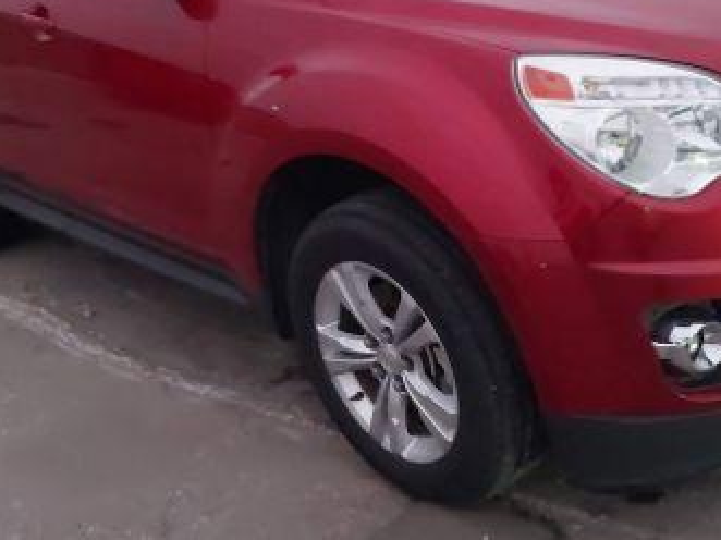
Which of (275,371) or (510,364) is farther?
(275,371)

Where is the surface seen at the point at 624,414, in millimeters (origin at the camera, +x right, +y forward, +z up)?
(545, 2533, -299)

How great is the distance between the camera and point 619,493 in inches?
119

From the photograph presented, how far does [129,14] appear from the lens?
136 inches

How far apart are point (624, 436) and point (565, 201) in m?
0.53

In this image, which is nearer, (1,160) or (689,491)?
(689,491)

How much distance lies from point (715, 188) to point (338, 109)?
875mm

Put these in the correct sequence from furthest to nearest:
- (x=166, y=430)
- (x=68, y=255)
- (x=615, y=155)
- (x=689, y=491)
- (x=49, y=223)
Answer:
(x=68, y=255) → (x=49, y=223) → (x=166, y=430) → (x=689, y=491) → (x=615, y=155)

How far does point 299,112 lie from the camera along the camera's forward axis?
2.87 meters

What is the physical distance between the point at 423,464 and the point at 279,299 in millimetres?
652

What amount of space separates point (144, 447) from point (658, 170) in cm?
185

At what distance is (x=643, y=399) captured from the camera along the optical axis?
98.6 inches

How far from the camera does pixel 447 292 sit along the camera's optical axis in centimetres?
265

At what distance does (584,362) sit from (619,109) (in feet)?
1.71

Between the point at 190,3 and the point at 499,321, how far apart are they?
4.15 feet

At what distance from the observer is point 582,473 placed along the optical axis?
8.75ft

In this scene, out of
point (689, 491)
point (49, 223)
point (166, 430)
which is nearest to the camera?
point (689, 491)

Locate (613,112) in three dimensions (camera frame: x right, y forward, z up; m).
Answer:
(0.50, 2.40, 0.31)

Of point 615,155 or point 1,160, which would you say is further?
point 1,160

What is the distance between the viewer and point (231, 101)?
123 inches

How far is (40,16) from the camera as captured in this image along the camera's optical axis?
3.90 metres

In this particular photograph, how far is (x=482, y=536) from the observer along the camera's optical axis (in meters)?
2.94

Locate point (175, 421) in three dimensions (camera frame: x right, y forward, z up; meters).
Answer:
(-0.55, 3.70, -0.45)
